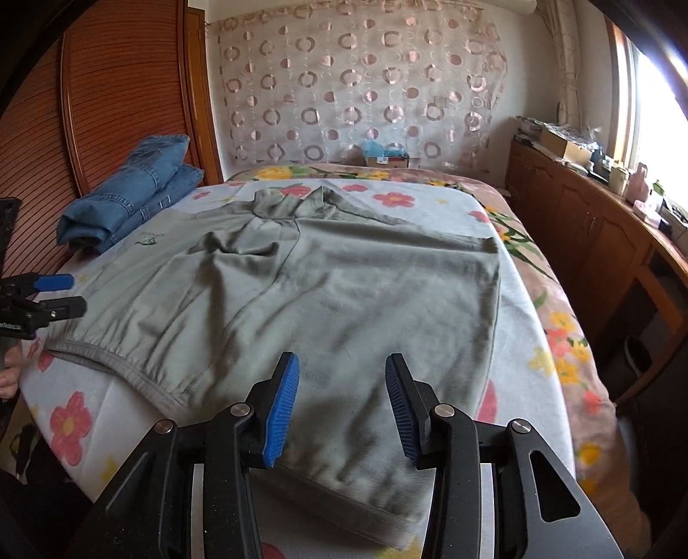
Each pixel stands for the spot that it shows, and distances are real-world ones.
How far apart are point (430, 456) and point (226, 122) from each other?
2497 millimetres

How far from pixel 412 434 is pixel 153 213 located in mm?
455

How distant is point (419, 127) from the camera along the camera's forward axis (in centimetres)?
163.1

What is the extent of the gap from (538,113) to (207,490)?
2.44m

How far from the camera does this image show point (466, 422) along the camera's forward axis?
69 mm

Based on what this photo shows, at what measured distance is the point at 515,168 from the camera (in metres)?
1.53

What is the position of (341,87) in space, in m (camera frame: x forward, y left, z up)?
(1.512, 0.000, 1.500)

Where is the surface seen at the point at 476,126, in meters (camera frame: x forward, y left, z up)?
(1.502, -0.988, 1.240)

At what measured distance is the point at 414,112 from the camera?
1567 millimetres

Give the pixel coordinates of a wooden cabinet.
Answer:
(602, 241)

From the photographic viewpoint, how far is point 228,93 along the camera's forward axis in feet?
5.23

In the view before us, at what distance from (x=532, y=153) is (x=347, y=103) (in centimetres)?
134.7

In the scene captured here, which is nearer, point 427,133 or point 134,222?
point 134,222

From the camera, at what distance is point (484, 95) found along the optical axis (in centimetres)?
132.4

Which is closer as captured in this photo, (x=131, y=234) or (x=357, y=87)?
(x=131, y=234)

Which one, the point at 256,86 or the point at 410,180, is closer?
the point at 410,180

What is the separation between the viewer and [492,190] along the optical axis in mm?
1187

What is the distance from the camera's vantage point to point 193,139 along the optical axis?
1.04m

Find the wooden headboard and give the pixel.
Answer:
(108, 108)
